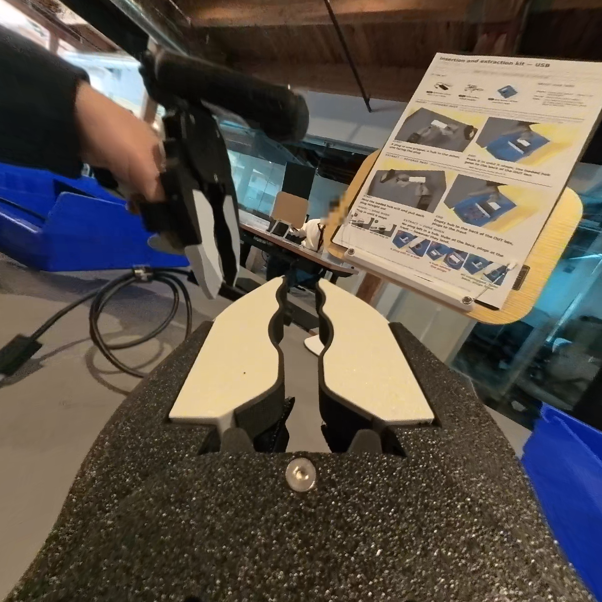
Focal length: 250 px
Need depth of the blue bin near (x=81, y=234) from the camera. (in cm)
31.9 centimeters
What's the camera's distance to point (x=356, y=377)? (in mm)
73 millimeters
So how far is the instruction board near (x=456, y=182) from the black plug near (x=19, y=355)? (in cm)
56.6 centimeters
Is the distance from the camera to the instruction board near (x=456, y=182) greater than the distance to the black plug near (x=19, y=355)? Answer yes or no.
yes
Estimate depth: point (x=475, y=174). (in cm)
41.4 centimeters
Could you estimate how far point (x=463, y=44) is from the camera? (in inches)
110.3 inches
